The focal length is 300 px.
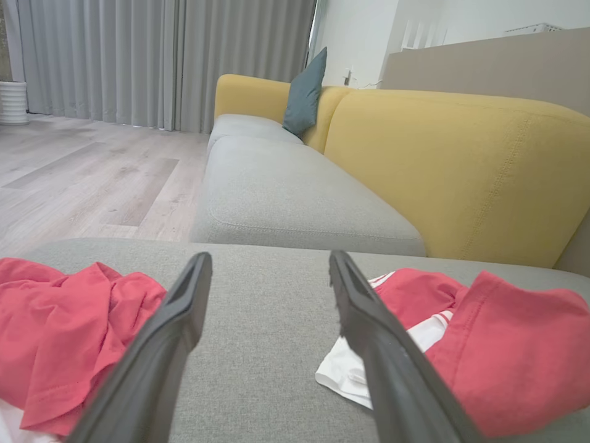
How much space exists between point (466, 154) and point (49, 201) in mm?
1595

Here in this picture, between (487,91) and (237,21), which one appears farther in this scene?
(237,21)

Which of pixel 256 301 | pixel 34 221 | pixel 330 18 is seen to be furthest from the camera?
pixel 330 18

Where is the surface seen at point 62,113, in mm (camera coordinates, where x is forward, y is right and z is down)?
(3111, -2571, -1205)

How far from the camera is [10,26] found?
2.599m

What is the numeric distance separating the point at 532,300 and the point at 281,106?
2689 millimetres

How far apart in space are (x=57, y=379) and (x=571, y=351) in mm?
385

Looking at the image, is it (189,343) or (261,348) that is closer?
(189,343)

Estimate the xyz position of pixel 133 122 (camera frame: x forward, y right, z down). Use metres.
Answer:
(3.313, -1.834, -1.130)

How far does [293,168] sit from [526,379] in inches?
33.57

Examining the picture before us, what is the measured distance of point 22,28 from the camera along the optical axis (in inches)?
108.14

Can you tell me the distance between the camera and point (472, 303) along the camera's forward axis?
27.2 centimetres

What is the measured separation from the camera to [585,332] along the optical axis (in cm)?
25.2

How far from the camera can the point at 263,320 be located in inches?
12.20

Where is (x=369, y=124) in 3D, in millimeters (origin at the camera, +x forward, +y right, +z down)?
(1205, 287, -373)

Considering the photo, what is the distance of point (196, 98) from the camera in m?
3.386

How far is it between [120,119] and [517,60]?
356.2 cm

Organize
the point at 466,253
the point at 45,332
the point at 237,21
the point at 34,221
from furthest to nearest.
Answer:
the point at 237,21 > the point at 34,221 > the point at 466,253 > the point at 45,332

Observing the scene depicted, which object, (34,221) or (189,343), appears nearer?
(189,343)

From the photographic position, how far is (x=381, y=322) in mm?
73

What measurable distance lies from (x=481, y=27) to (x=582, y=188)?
3.849 ft

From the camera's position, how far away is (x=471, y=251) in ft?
2.368

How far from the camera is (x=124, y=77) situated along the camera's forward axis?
3.130 m
